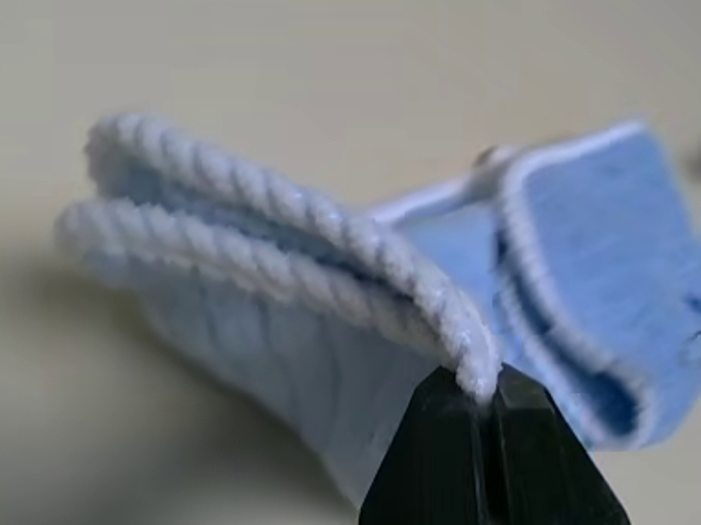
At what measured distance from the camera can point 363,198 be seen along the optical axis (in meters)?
0.279

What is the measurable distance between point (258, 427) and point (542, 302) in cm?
10.5

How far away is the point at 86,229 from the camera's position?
13.1 cm

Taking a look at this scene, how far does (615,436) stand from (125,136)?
0.190 metres

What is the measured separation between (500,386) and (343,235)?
37mm

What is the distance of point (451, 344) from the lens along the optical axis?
111 mm

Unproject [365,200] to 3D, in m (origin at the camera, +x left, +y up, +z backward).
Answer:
(-0.006, 0.023, -0.279)

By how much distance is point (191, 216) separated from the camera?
13.3 cm

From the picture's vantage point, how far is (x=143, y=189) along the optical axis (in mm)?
139

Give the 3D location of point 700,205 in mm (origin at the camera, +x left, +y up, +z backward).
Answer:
(-192, 31, -385)

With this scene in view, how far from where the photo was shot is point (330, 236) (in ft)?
0.406

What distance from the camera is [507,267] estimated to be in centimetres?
25.5

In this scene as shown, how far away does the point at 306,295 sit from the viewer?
129 mm

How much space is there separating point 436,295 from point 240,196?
3.9 cm

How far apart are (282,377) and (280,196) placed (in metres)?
0.065

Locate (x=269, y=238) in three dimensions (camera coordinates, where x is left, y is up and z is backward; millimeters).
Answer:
(14, 4, -131)

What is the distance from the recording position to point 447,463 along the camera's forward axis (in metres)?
0.089
